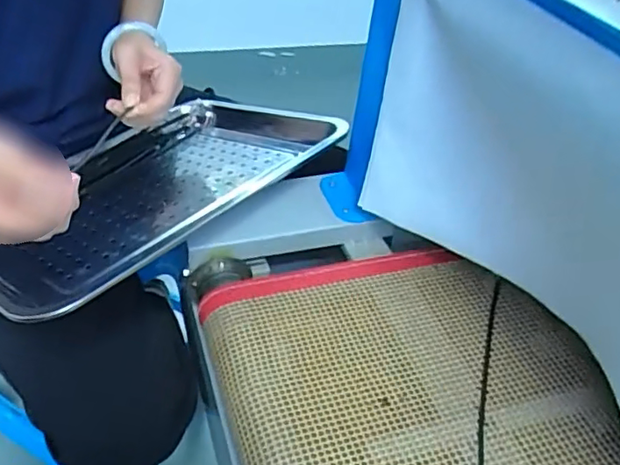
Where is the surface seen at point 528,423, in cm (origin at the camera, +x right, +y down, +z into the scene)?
(16.5, 14.5, 45.8)

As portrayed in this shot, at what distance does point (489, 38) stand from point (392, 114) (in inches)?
5.05

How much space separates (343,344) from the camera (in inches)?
19.49

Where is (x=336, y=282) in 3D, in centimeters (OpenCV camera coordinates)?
(2.4, 4.7, 54.6)

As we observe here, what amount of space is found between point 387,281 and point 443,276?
5.5 centimetres

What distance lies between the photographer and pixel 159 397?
22.70 inches

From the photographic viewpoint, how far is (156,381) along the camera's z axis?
1.906ft

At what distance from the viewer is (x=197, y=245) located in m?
0.539

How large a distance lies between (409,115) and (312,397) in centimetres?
26.0

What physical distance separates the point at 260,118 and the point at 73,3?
240 millimetres

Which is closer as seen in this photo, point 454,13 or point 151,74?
point 454,13

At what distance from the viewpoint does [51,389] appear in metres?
0.556

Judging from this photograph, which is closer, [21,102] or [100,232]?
[100,232]

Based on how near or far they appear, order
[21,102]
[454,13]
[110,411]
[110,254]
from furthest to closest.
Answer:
[21,102] > [110,411] > [110,254] > [454,13]

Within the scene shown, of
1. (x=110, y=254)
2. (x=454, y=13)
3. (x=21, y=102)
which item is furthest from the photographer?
(x=21, y=102)

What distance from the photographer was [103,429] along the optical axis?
55.5 centimetres

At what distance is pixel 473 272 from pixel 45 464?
0.789 m

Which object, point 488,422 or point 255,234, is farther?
point 255,234

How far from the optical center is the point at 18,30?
570 millimetres

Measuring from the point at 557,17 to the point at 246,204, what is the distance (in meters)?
0.337

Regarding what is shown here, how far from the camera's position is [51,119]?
2.112 ft

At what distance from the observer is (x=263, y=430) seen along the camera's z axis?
44.8 centimetres

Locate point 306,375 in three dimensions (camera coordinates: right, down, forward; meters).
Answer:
(-0.003, 0.117, 0.477)
